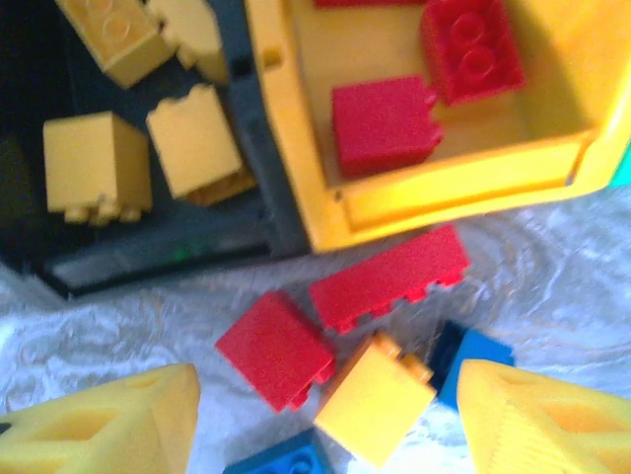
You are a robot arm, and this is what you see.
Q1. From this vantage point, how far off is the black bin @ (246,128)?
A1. The black bin @ (246,128) lies at roughly 117 mm from the camera.

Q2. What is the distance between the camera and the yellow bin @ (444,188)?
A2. From where the picture was taken, the yellow bin @ (444,188) is about 147 mm away.

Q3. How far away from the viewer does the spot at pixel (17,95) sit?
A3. The camera is separated from the spot at pixel (17,95) by 165 mm.

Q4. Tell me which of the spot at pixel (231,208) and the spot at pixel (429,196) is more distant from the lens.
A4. Between the spot at pixel (231,208) and the spot at pixel (429,196), the more distant from the lens is the spot at pixel (231,208).

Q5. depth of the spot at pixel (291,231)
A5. The spot at pixel (291,231) is at a depth of 148 mm.

